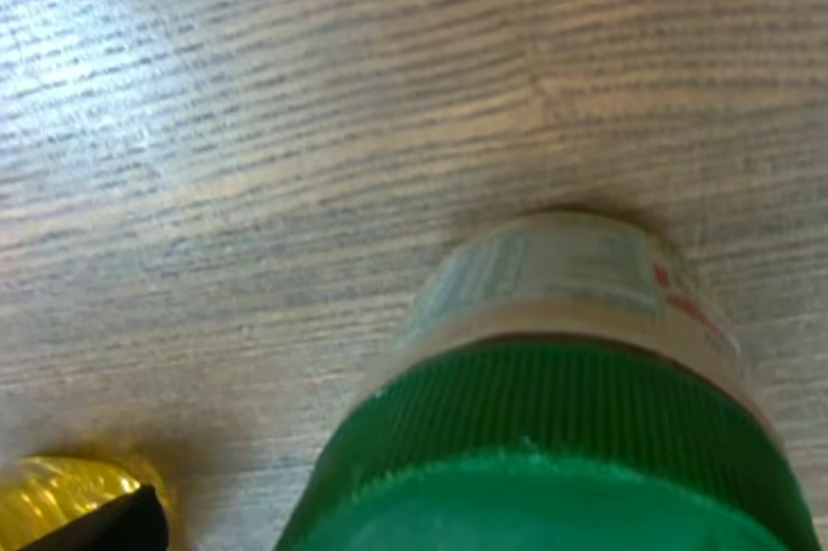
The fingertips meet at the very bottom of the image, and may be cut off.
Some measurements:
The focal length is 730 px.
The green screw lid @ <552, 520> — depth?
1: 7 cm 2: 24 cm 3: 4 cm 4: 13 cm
1
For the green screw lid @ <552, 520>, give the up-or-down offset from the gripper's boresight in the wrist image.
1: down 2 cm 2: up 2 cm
2
